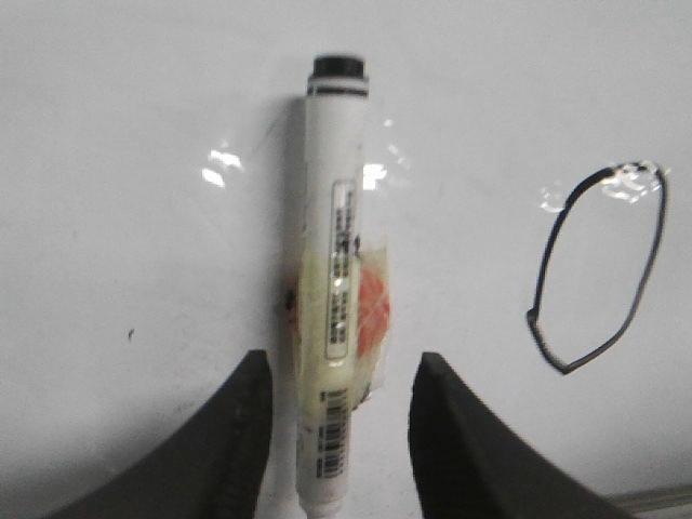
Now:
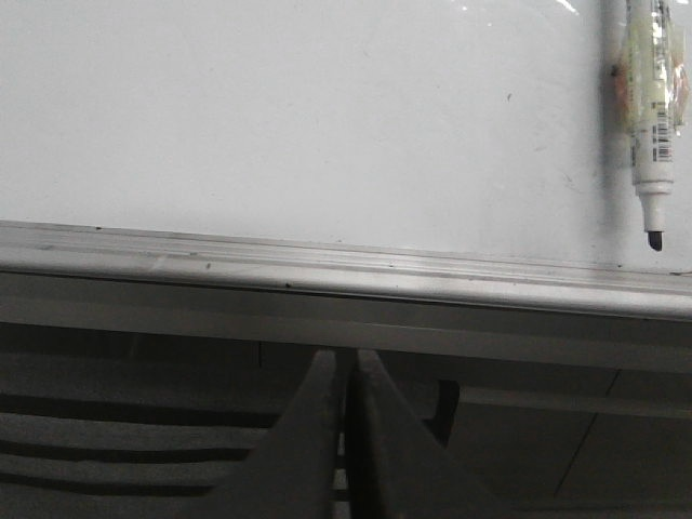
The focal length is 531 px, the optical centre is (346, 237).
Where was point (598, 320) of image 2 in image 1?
out of view
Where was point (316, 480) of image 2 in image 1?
on the gripper
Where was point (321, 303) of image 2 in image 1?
out of view
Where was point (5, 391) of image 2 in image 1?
out of view
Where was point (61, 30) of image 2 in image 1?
out of view
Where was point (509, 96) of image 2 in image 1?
[131, 334]
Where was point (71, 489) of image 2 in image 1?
out of view
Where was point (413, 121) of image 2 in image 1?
out of view
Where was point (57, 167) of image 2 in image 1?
out of view
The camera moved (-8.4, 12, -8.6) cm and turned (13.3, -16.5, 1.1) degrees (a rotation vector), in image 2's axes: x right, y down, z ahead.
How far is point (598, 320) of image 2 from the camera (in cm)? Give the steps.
In image 1: out of view, so can't triangulate
Depth ≈ 22.6 cm
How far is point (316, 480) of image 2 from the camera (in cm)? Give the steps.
In image 1: it moves with the camera, so can't triangulate
Depth ≈ 6.8 cm
